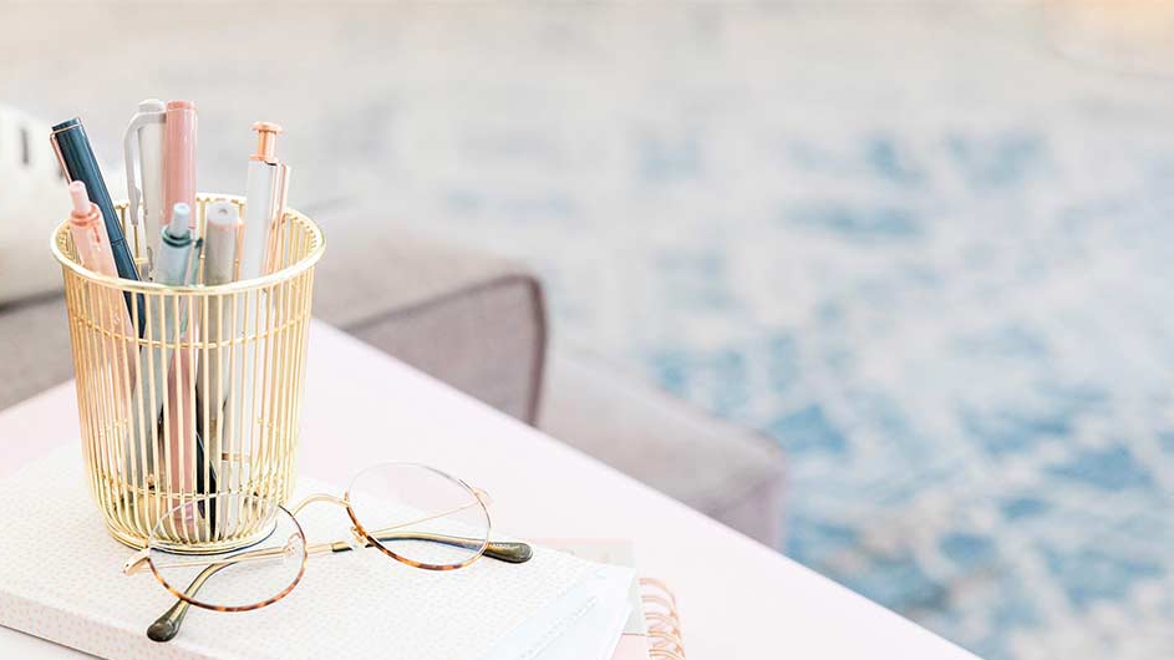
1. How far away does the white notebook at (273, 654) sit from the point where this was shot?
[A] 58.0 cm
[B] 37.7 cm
A
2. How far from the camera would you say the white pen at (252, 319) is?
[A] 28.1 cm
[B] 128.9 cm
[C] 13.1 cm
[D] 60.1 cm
D
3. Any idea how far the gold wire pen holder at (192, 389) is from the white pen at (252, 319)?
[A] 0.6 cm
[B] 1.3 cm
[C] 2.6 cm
C
